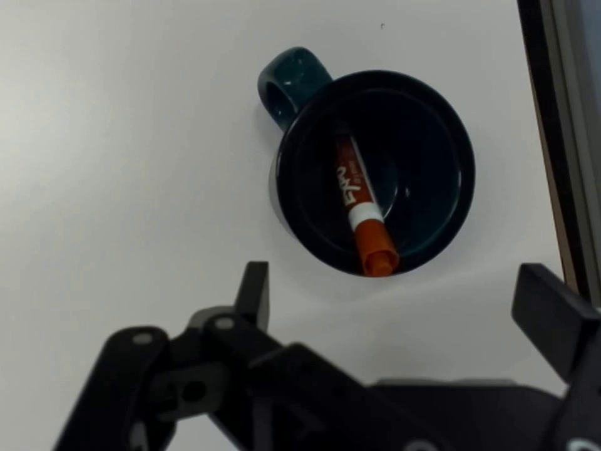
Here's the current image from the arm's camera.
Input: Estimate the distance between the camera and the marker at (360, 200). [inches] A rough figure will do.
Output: 10 inches
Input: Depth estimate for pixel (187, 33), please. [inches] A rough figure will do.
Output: 12 inches
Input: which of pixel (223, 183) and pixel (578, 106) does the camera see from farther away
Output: pixel (578, 106)
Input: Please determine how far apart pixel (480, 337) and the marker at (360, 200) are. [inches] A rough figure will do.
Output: 7 inches
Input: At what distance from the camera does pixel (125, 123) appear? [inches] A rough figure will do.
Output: 12 inches
